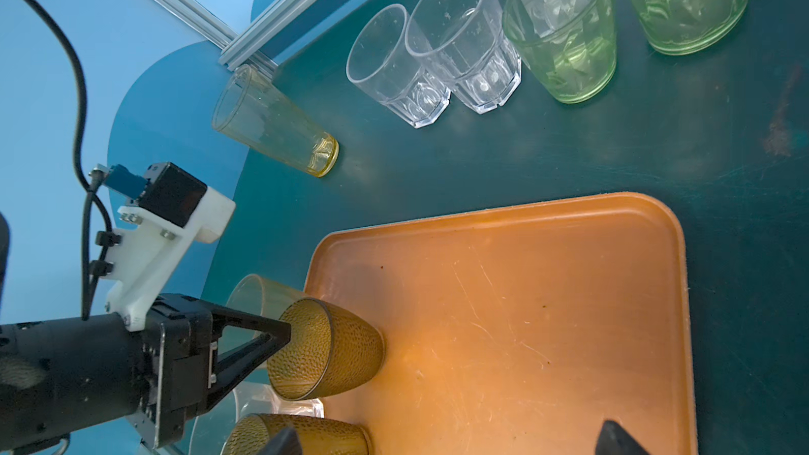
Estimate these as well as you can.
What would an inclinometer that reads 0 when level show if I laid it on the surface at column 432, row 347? 1°.
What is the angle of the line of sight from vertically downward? 49°.
